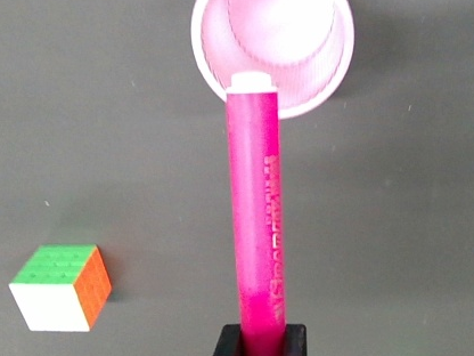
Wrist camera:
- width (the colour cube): 3.8 inches
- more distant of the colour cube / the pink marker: the colour cube
